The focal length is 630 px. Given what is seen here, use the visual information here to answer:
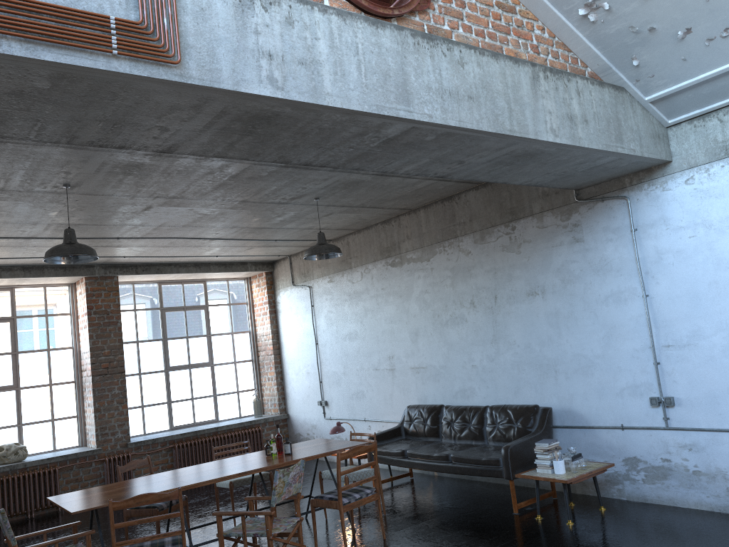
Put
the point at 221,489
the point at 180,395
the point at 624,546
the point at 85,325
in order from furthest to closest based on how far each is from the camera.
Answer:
the point at 180,395 > the point at 85,325 > the point at 221,489 > the point at 624,546

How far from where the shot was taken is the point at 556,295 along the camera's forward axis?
7.44 metres

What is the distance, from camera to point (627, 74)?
230 inches

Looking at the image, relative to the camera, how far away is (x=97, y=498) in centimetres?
574

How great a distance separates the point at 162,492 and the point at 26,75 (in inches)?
156

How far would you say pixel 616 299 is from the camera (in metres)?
6.82

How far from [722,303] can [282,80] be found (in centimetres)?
471

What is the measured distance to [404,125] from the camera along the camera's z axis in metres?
4.33

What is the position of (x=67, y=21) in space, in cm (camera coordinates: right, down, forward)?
(-140, -118, 296)

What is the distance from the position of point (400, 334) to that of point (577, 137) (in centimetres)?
501

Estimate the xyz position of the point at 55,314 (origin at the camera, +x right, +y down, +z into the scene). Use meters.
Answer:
(-5.43, 0.72, 11.08)

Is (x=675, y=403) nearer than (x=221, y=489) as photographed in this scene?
Yes

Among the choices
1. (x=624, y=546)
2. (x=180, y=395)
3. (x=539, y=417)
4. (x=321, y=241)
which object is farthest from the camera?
(x=180, y=395)

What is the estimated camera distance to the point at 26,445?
34.5 ft

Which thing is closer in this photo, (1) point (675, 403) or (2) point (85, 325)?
(1) point (675, 403)

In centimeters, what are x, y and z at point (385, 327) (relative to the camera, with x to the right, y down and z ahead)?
(33, 85, 1001)

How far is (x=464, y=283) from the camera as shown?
8618 millimetres

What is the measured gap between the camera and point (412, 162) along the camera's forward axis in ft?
17.2

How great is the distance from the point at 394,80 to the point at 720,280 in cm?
388

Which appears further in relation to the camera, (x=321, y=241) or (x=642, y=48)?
(x=321, y=241)

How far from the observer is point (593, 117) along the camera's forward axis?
5.56m

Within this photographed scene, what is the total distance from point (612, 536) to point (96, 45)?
5.63 meters

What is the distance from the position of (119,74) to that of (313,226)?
6.73 m
